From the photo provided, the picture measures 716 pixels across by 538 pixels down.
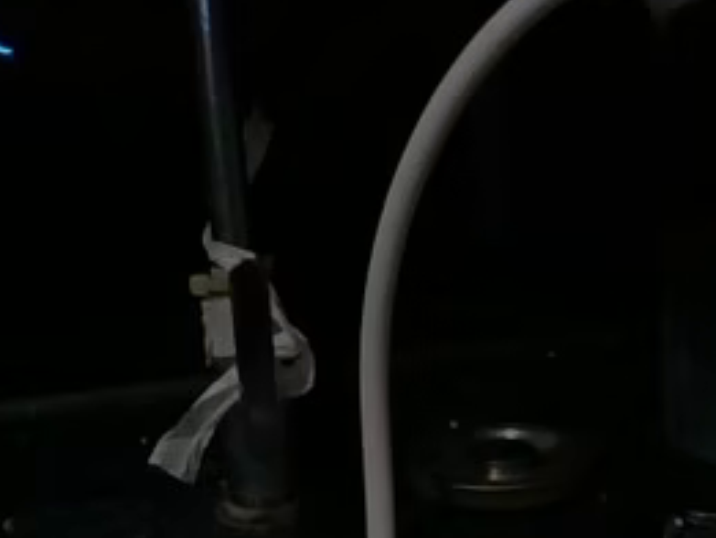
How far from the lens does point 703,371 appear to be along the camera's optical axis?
46.2 cm

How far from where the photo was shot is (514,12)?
333 mm

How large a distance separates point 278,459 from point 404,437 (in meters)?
0.07

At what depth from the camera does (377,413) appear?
0.39 metres

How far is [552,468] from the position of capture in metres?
0.45

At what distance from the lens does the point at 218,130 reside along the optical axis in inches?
16.27

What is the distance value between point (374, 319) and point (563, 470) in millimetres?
123

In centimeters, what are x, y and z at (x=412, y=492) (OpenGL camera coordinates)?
(2.2, -9.1, -44.7)

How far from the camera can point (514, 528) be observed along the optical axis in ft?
1.42

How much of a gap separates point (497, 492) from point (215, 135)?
178 millimetres

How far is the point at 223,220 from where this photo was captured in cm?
42.0

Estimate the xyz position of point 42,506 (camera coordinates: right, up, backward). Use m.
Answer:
(-0.136, -0.101, -0.458)

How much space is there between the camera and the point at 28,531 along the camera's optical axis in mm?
445

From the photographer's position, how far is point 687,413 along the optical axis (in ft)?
1.54

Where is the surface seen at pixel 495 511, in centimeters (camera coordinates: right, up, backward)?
(5.4, -9.7, -44.0)
